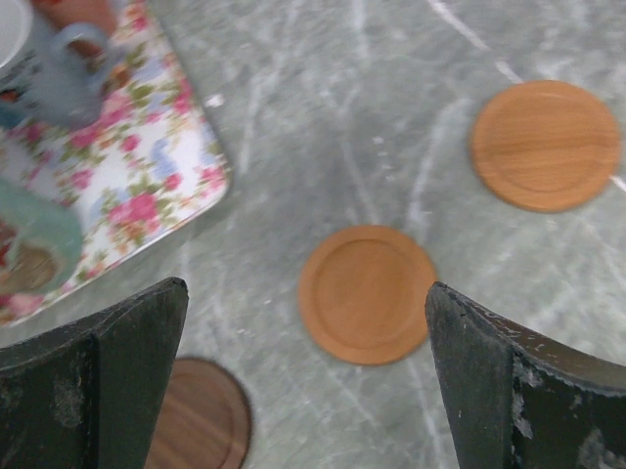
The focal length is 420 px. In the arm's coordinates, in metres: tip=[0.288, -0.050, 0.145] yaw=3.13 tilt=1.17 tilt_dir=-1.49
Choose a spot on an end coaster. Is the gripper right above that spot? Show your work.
End coaster: at (369, 276)
Going straight down, the gripper lands at: (353, 316)
Gap right in the picture ≈ 0.010 m
Gap up in the picture ≈ 0.026 m
Picture right, in the arm's axes = (cos(yaw), sin(yaw)) = (cos(3.13), sin(3.13)) = (-1.000, 0.012)
Picture up, in the arm's axes = (-sin(yaw), cos(yaw)) = (-0.012, -1.000)
Move = gap right × picture right + gap up × picture up = 0.010 × (-1.000, 0.012) + 0.026 × (-0.012, -1.000) = (-0.010, -0.026) m
Target = tip + move = (0.288, -0.050) + (-0.010, -0.026) = (0.278, -0.076) m
Length of the move = √((-0.010)² + (-0.026)²) = 0.028 m
Lined up (within 0.02 m)? 0.028 ≥ 0.02, so no
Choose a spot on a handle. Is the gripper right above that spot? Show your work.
Handle: at (81, 31)
Going straight down, the gripper lands at: (353, 316)
Gap right in the picture ≈ -0.173 m
Gap up in the picture ≈ 0.185 m
Picture right, in the arm's axes = (cos(yaw), sin(yaw)) = (cos(3.13), sin(3.13)) = (-1.000, 0.012)
Picture up, in the arm's axes = (-sin(yaw), cos(yaw)) = (-0.012, -1.000)
Move = gap right × picture right + gap up × picture up = -0.173 × (-1.000, 0.012) + 0.185 × (-0.012, -1.000) = (0.171, -0.187) m
Target = tip + move = (0.288, -0.050) + (0.171, -0.187) = (0.459, -0.237) m
Length of the move = √(0.171² + (-0.187)²) = 0.253 m
Lined up (within 0.02 m)? 0.253 ≥ 0.02, so no
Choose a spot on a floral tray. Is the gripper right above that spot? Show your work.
Floral tray: at (136, 170)
Going straight down, the gripper lands at: (353, 316)
Gap right in the picture ≈ -0.171 m
Gap up in the picture ≈ 0.114 m
Picture right, in the arm's axes = (cos(yaw), sin(yaw)) = (cos(3.13), sin(3.13)) = (-1.000, 0.012)
Picture up, in the arm's axes = (-sin(yaw), cos(yaw)) = (-0.012, -1.000)
Move = gap right × picture right + gap up × picture up = -0.171 × (-1.000, 0.012) + 0.114 × (-0.012, -1.000) = (0.170, -0.116) m
Target = tip + move = (0.288, -0.050) + (0.170, -0.116) = (0.458, -0.166) m
Length of the move = √(0.170² + (-0.116)²) = 0.206 m
Lined up (within 0.02 m)? 0.206 ≥ 0.02, so no
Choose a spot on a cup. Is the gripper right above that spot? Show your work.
Cup: at (3, 54)
Going straight down, the gripper lands at: (353, 316)
Gap right in the picture ≈ -0.215 m
Gap up in the picture ≈ 0.162 m
Picture right, in the arm's axes = (cos(yaw), sin(yaw)) = (cos(3.13), sin(3.13)) = (-1.000, 0.012)
Picture up, in the arm's axes = (-sin(yaw), cos(yaw)) = (-0.012, -1.000)
Move = gap right × picture right + gap up × picture up = -0.215 × (-1.000, 0.012) + 0.162 × (-0.012, -1.000) = (0.213, -0.165) m
Target = tip + move = (0.288, -0.050) + (0.213, -0.165) = (0.501, -0.215) m
Length of the move = √(0.213² + (-0.165)²) = 0.269 m
Lined up (within 0.02 m)? 0.269 ≥ 0.02, so no
